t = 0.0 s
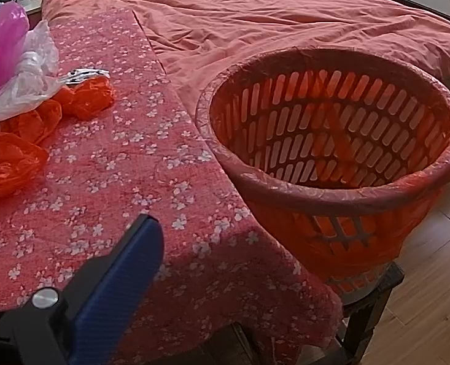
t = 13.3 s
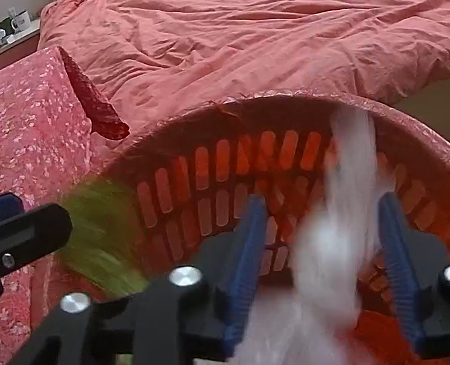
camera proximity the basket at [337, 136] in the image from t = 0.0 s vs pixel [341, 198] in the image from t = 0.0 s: pixel [341, 198] in the image from t = 0.0 s
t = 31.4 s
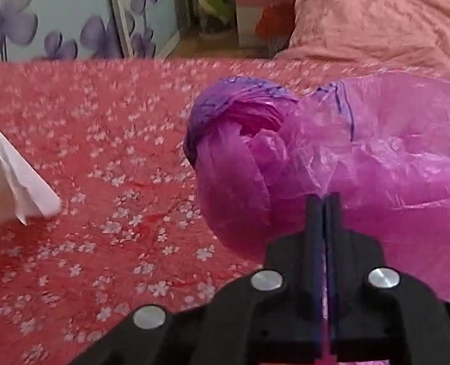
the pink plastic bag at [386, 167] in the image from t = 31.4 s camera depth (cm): 11
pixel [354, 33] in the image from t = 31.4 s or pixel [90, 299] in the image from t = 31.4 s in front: pixel [90, 299] in the image from t = 31.4 s
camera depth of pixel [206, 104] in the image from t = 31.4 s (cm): 14
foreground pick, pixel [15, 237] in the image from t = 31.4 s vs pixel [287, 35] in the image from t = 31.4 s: pixel [15, 237] in the image from t = 31.4 s
